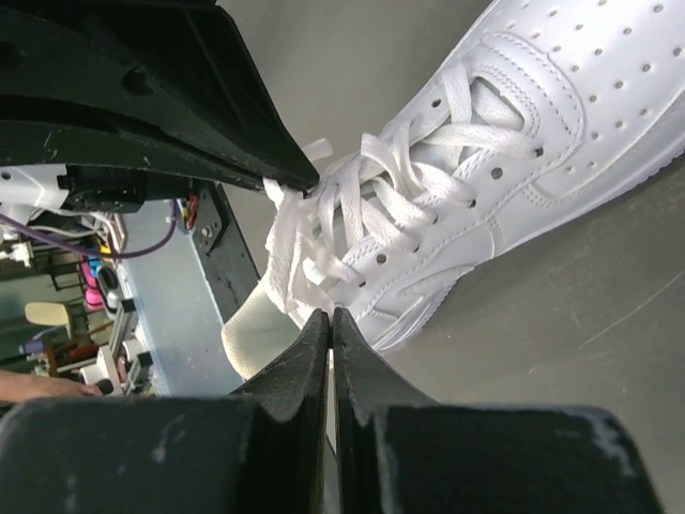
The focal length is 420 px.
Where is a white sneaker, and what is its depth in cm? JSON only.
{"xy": [552, 109], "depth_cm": 13.0}
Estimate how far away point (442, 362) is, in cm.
27.0
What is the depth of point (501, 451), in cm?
3.1
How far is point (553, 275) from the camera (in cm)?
20.6
